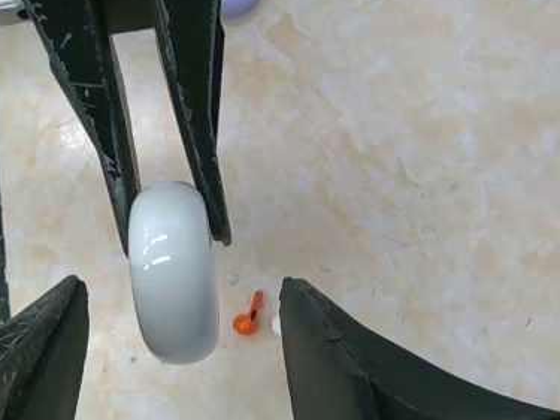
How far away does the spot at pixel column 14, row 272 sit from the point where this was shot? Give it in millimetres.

Roughly 413 mm.

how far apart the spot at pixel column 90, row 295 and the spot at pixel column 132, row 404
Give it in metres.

Around 0.08 m, point to point.

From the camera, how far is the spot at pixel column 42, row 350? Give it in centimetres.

About 10 cm from the camera.

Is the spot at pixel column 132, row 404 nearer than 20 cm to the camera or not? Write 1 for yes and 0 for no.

0

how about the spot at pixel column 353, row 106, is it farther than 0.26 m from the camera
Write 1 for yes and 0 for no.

1

